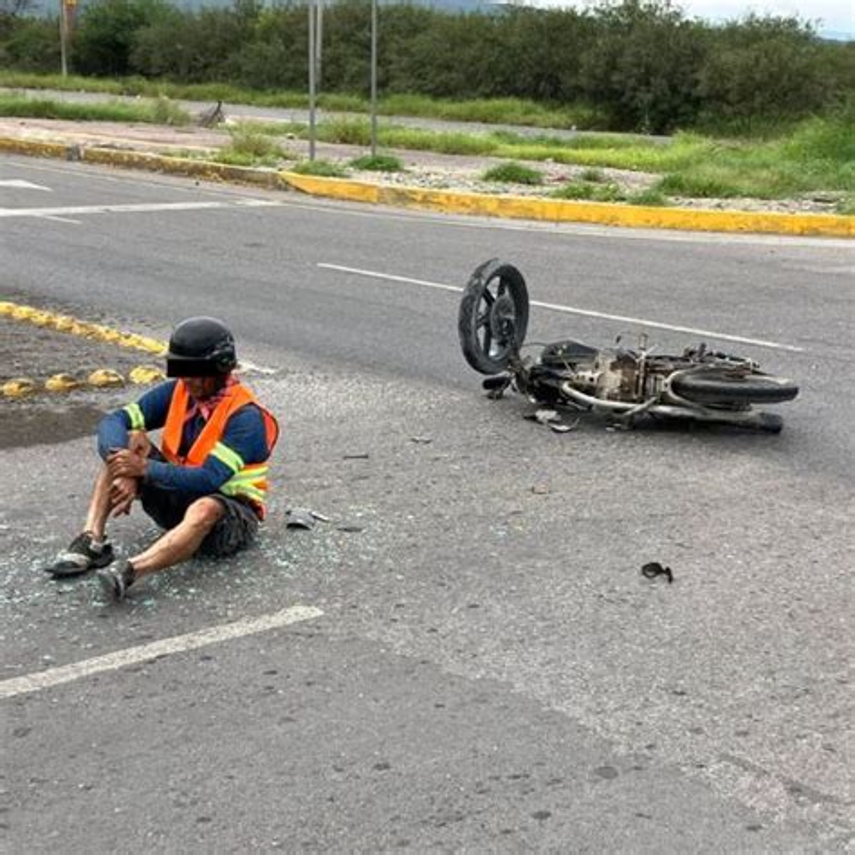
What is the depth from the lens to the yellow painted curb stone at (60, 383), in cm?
733.6
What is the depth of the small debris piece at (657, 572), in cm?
476.4
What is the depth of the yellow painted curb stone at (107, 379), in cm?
739.8
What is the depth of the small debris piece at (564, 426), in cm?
675.0
